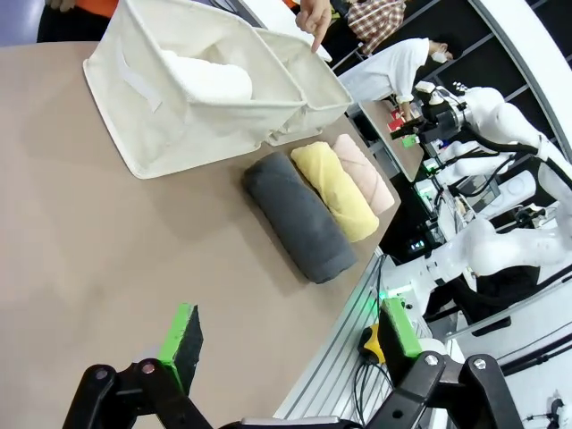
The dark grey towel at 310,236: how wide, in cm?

8.4

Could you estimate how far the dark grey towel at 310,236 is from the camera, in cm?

46.6

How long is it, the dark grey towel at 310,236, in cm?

20.5

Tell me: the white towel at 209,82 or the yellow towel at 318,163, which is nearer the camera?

white towel

